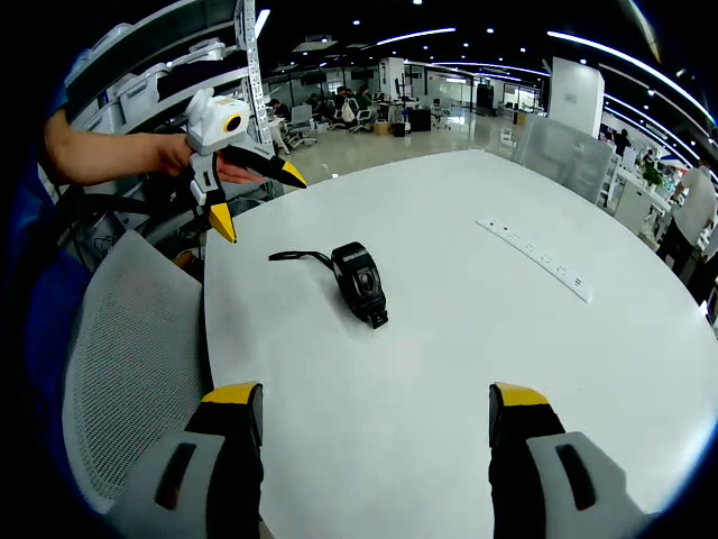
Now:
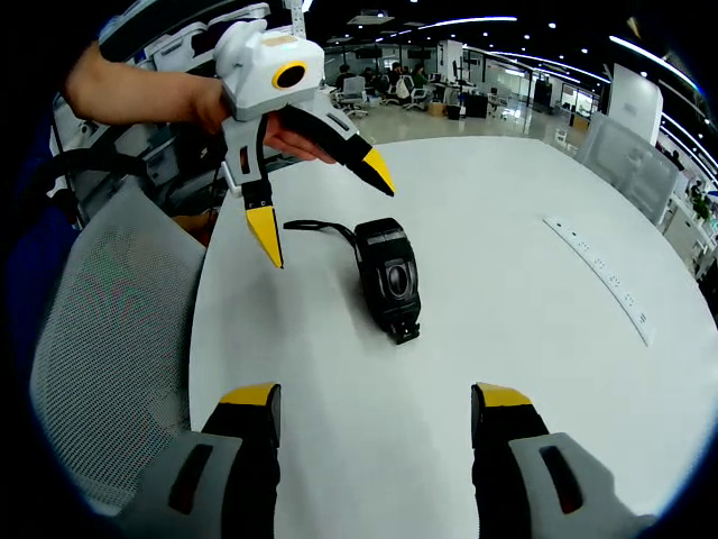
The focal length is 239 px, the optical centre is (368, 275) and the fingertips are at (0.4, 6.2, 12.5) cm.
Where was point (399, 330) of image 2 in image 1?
[373, 318]
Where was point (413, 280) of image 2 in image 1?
[377, 281]
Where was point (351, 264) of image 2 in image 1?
[331, 280]
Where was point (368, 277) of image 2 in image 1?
[346, 286]
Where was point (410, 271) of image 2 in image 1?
[374, 275]
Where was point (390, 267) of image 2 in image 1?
[361, 274]
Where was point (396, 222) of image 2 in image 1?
[360, 244]
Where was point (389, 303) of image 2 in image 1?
[364, 299]
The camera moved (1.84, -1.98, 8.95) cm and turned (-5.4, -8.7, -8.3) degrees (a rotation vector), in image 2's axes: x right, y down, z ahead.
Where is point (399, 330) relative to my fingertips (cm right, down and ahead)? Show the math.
Same point in image 1: (373, 318)
Lens distortion: small
Corrected for the turn = (373, 318) rotated by (5.4, 8.7, 8.3) degrees = (405, 298)
Disparity in y = 298 - 330 = -32 px
Pixels from centre = 298 - 275 = 23 px
Depth = (focal length * move down - pixels from centre * move ahead) / disparity = (239 * (-1.98) - 23 * 8.95) / (-32) = (-473.22 - 205.85) / (-32) = -679.07 / (-32) = 21.2 cm
Right of the camera: about 2.9 cm
Down from the camera: about 5.0 cm
From the fingertips = (right, down, depth) - fingertips = (2.9, 5.0, 21.2) - (0.4, 6.2, 12.5) = (2.5, -1.2, 8.7) cm
Between the fingers? no
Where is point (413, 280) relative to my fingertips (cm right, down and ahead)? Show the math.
Same point in image 1: (377, 281)
Lens distortion: small
Corrected for the turn = (377, 281) rotated by (5.4, 8.7, 8.3) degrees = (414, 262)
Disparity in y = 262 - 280 = -18 px
Pixels from centre = 262 - 275 = -13 px
Depth = (focal length * move down - pixels from centre * move ahead) / disparity = (239 * (-1.98) - (-13) * 8.95) / (-18) = (-473.22 - (-116.35)) / (-18) = -356.87 / (-18) = 19.8 cm
Right of the camera = (x - centre x) * depth / focal length = (413 - 368) * 19.8 / 239 = 3.7 cm
Down from the camera = (y - centre y) * depth / focal length = (280 - 275) * 19.8 / 239 = 0.4 cm
From the fingertips = (right, down, depth) - fingertips = (3.7, 0.4, 19.8) - (0.4, 6.2, 12.5) = (3.3, -5.8, 7.3) cm
Between the fingers? no
